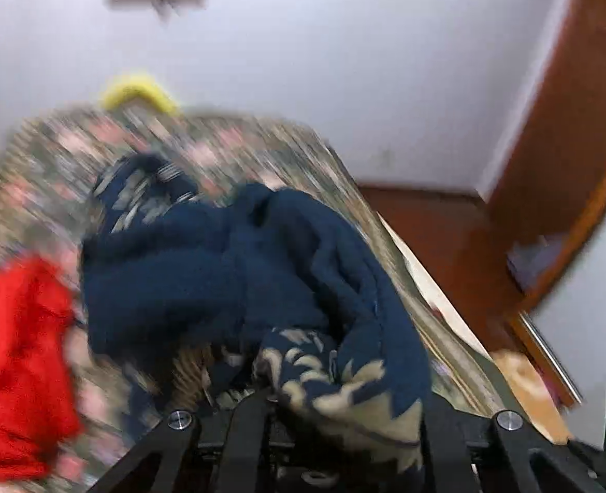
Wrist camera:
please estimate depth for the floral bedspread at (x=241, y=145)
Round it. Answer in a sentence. It's 0.5 meters away.
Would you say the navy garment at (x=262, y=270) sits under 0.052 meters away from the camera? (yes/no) No
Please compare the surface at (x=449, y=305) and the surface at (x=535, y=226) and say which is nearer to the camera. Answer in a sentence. I'd say the surface at (x=449, y=305).
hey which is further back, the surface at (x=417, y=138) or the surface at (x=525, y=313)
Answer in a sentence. My answer is the surface at (x=417, y=138).
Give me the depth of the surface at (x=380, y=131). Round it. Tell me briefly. Close to 1.5 meters.
